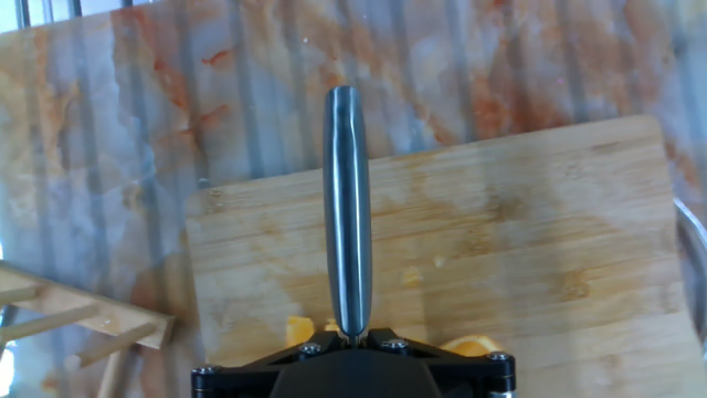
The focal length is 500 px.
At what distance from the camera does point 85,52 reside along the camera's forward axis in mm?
369

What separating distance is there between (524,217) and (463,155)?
0.194 ft

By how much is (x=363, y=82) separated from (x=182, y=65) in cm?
13.4

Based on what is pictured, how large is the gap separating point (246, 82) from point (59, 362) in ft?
0.791

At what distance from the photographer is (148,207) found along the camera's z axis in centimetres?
36.2

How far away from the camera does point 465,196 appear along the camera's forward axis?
344 millimetres

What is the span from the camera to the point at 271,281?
342 mm

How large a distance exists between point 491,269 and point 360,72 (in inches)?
6.61

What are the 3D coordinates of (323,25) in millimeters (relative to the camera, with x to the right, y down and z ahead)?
(-25, -132, 367)

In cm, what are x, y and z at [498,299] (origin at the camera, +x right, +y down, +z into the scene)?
(9.6, 6.3, 33.9)

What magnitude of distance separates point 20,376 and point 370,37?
1.152ft

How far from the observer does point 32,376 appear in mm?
356

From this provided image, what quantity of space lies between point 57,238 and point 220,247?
0.404 ft

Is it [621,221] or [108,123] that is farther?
[108,123]

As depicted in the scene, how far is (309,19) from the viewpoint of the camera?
1.205 ft

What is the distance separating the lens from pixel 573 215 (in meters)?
0.342

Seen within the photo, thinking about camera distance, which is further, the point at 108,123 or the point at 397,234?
the point at 108,123

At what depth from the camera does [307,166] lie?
0.362m

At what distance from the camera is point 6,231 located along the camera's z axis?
0.362 m

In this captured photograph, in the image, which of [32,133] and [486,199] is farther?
[32,133]

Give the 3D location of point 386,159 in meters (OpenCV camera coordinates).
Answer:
(0.020, -0.032, 0.347)
